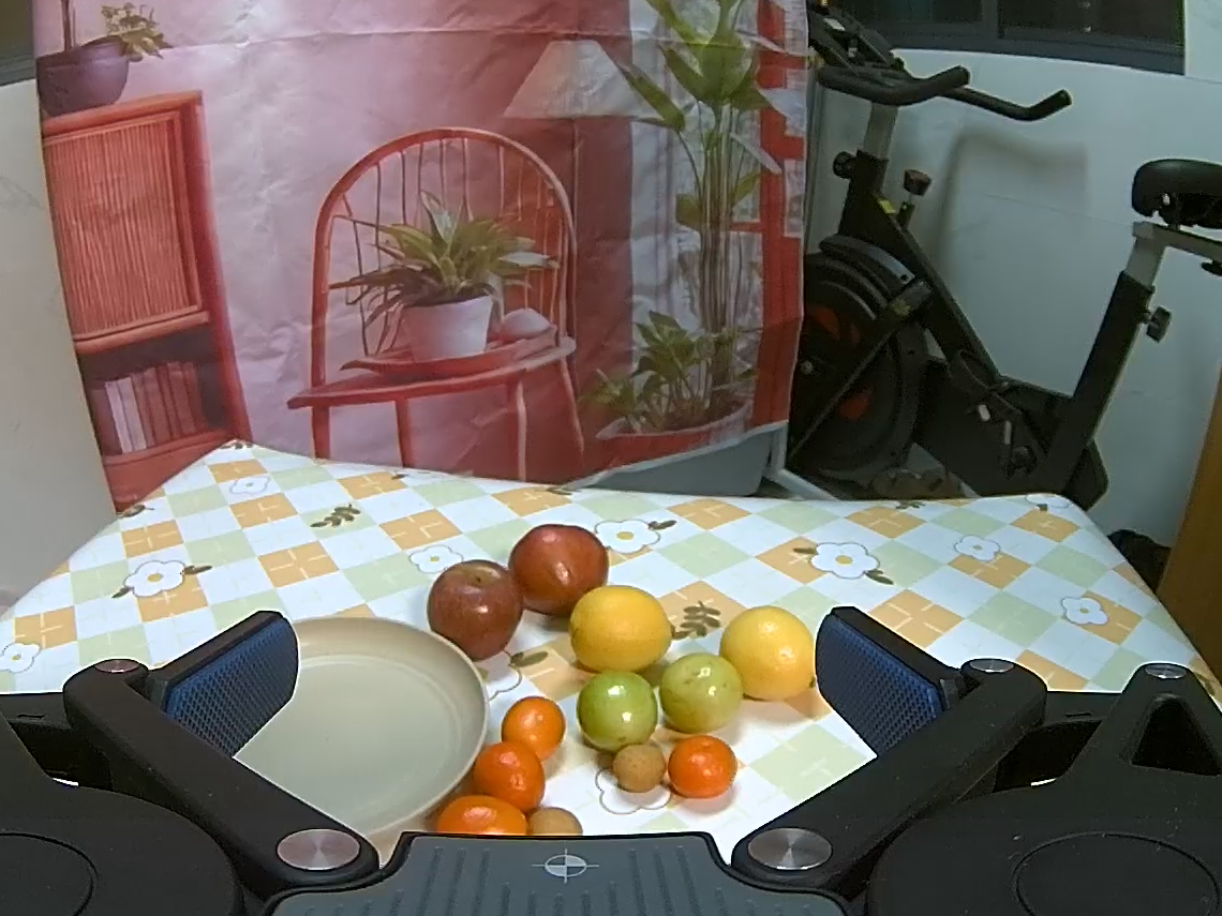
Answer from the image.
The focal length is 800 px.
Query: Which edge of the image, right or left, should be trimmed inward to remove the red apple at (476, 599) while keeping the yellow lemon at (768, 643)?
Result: left
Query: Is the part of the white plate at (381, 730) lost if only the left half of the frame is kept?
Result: no
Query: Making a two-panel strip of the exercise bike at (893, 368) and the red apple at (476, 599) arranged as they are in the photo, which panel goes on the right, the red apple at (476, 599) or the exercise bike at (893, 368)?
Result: the exercise bike
